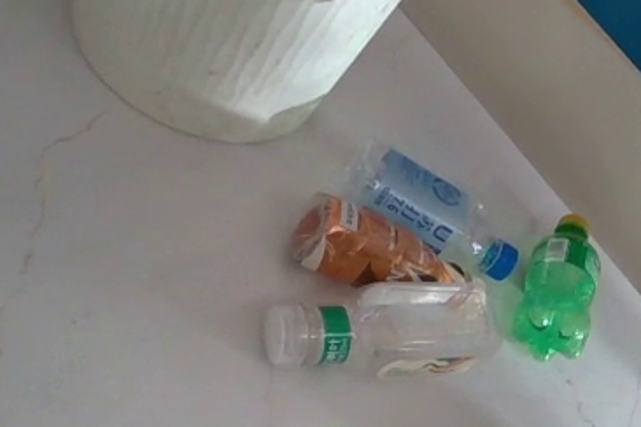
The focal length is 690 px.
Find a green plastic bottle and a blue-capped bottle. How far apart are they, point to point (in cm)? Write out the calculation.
Green plastic bottle: at (561, 282), depth: about 57.8 cm
Blue-capped bottle: at (394, 186), depth: about 54.1 cm
Offset across the image: about 16.1 cm
Depth offset = 57.8 - 54.1 = 3.7 cm
Distance = sqrt(offset across the image^2 + depth offset^2) = sqrt(16.1^2 + 3.7^2) = 16.5 cm
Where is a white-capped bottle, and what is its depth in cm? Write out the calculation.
Location: (398, 329)
Opposite edges: (265, 332), (494, 327)
Span in the image = sqrt((494 - 265)^2 + (332 - 327)^2) = 229 px
Actual span: about 16.5 cm
Depth = focal length * actual span / span in the image = 690 * 16.5 / 229 = 49.7 cm
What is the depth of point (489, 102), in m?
0.858
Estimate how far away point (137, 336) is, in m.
0.424
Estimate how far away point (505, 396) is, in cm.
54.7
